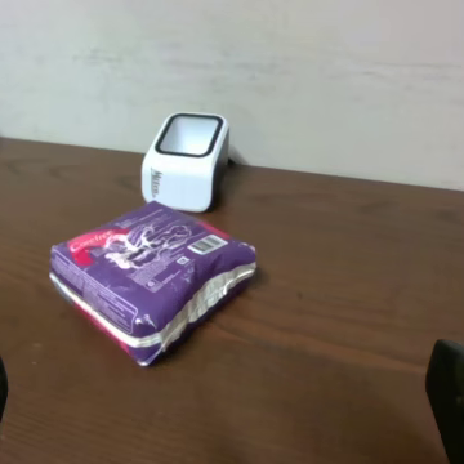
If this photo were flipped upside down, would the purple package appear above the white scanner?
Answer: yes
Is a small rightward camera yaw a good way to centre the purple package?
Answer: no
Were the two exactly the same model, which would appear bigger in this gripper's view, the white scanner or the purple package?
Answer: the purple package
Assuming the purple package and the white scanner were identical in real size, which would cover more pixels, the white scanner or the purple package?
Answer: the purple package
